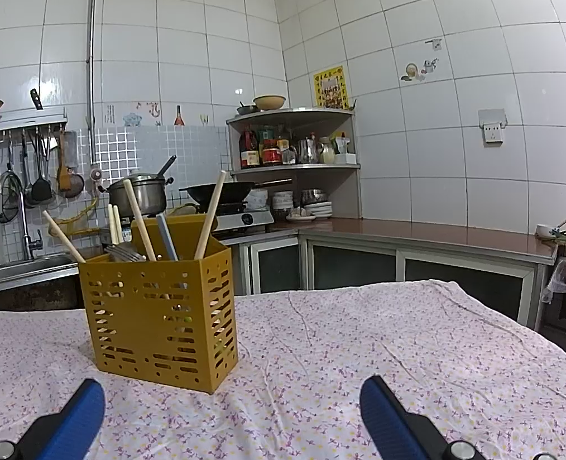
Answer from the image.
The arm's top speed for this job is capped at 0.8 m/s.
<question>How far does the point at (235, 92) sit from the point at (267, 198)? Use metres. Number only.</question>
<answer>0.72</answer>
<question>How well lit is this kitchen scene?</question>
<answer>The room is evenly and fairly brightly lit, so its contents are easy to see.</answer>
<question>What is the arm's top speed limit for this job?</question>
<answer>0.8 m/s</answer>
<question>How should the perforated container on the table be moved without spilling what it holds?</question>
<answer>Keep it upright and move slowly.</answer>
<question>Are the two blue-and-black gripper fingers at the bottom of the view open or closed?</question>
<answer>The gripper is open, with a wide gap between its fingers.</answer>
<question>What's the spatial distance between the point at (357, 426) and the mustard-yellow utensil holder near (162, 318)? Use metres. Number only.</question>
<answer>0.20</answer>
